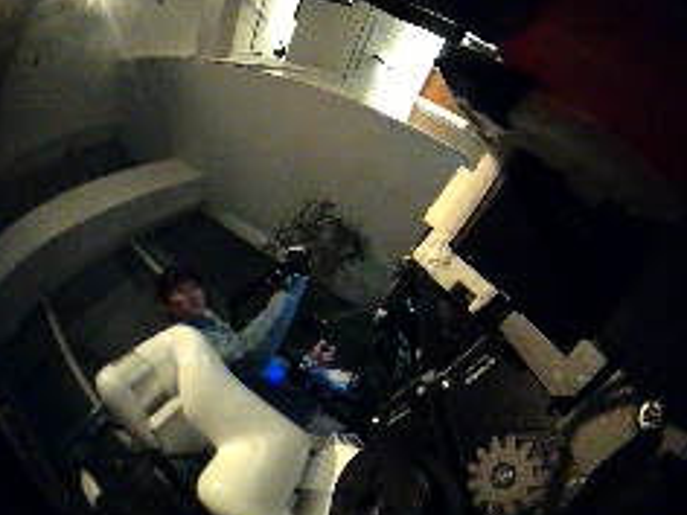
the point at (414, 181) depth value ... 65.9 inches.
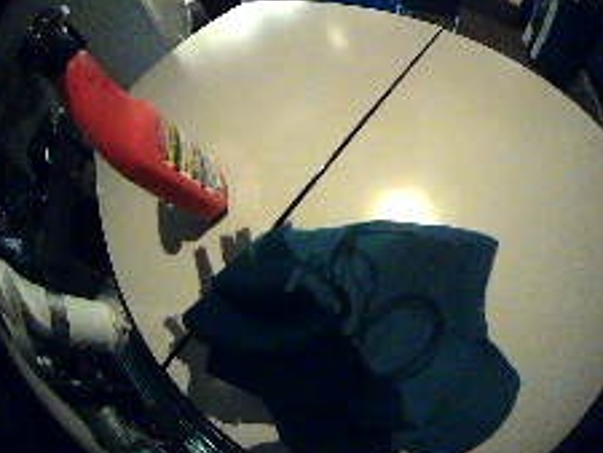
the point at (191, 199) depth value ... 7.7 inches.
